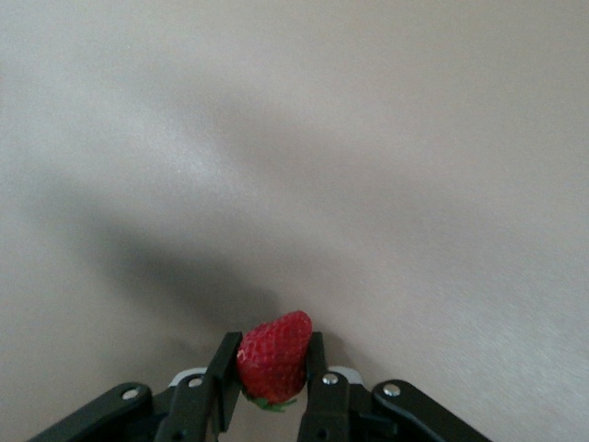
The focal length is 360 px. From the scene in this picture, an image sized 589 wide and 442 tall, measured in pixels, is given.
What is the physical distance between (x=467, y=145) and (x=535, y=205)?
1.68 inches

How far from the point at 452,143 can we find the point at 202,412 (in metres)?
0.164

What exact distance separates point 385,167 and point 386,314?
2.94 inches

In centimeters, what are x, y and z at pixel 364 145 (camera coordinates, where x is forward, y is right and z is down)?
(19.1, 3.7, -4.2)

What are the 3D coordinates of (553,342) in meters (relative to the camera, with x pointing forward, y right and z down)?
(0.152, 0.111, 0.052)

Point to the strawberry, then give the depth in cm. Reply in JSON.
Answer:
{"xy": [273, 357], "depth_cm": 12.8}

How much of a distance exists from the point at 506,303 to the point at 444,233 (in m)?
0.041

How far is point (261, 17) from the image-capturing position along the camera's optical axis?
22.6 cm

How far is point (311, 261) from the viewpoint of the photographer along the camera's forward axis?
183 mm

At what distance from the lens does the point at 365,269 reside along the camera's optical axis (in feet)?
0.578

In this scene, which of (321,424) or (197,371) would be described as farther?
(197,371)

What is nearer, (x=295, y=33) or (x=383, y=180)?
(x=383, y=180)

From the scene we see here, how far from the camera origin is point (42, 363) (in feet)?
0.666

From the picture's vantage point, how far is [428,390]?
0.159 meters

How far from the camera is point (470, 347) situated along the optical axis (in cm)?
15.9

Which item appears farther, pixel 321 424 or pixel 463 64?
pixel 463 64

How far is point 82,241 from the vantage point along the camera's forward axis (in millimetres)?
216

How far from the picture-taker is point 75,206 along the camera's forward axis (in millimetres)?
223
